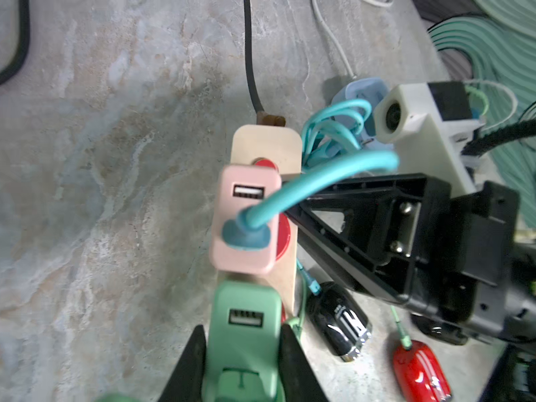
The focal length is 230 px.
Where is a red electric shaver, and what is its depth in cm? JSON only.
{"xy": [420, 372], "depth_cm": 25.8}
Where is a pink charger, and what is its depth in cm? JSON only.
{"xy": [245, 259], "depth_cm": 8.5}
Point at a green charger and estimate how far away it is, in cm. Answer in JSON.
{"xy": [245, 333], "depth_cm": 8.0}
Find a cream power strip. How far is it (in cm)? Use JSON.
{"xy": [267, 142], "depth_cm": 14.3}
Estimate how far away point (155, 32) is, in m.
0.249
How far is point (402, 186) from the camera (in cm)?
12.9
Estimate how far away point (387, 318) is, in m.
0.291
